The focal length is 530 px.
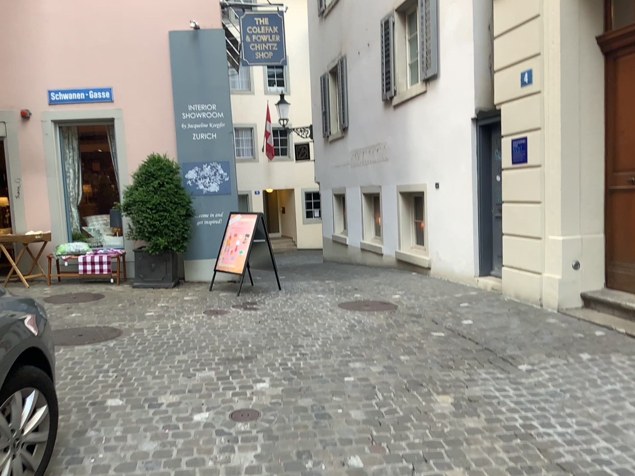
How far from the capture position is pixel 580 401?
10.7 ft

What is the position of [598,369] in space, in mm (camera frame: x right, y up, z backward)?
(2037, -936, -3764)

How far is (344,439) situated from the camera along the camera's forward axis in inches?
109

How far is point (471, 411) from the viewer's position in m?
3.11

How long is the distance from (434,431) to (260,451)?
950 mm

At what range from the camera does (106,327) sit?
4762 millimetres

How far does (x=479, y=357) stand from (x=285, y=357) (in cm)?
148

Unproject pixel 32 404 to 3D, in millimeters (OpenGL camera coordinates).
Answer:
(-1218, -722, -2297)

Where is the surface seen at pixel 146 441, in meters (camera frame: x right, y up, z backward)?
(-0.86, -1.05, -2.72)

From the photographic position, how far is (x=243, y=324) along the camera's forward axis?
4.92 meters

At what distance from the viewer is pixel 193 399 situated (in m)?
3.24

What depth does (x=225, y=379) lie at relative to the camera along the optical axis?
357cm

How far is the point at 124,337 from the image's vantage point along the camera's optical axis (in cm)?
448

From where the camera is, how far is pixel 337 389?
3.41 metres
